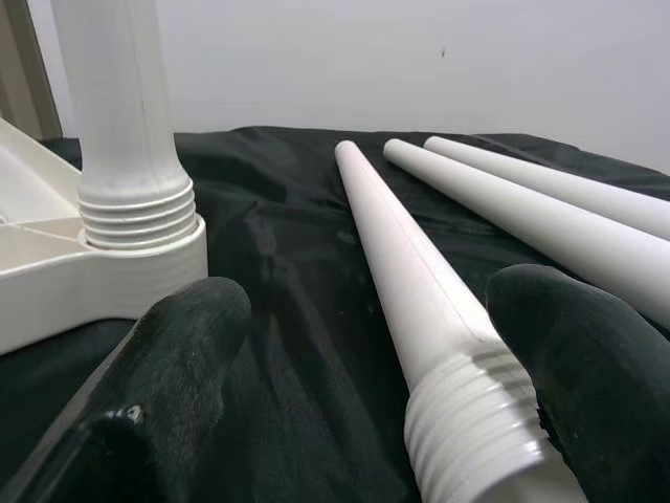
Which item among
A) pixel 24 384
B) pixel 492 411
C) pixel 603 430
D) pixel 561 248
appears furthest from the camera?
pixel 561 248

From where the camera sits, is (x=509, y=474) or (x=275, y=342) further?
(x=275, y=342)

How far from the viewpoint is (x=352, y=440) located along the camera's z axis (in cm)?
13.6

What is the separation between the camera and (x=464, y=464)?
8.3 cm

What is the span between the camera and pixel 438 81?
1.997 feet

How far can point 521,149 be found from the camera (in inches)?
21.17

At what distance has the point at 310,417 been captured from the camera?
14.6 centimetres

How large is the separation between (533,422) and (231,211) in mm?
244

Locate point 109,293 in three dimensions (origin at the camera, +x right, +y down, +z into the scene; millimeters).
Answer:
(-99, 21, 184)

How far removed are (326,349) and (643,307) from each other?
0.148 metres

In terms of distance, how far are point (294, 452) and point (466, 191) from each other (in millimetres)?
241

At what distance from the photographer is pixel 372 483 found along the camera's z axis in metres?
0.123

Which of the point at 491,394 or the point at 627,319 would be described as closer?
the point at 627,319

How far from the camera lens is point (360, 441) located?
0.136m

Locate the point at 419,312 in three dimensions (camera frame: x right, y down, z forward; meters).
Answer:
(0.027, 0.022, 0.138)

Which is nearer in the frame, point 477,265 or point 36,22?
point 477,265

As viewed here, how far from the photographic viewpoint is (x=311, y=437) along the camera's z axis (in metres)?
0.138

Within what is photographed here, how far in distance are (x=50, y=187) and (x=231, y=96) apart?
30.4 centimetres

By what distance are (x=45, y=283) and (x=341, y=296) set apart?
0.128 metres

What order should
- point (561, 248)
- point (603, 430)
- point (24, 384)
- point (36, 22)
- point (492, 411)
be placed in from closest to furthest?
point (603, 430)
point (492, 411)
point (24, 384)
point (561, 248)
point (36, 22)

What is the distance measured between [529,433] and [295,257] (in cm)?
17.6

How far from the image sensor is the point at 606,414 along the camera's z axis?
0.200ft

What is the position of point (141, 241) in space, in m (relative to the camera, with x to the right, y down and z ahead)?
(-0.083, -0.002, 0.179)
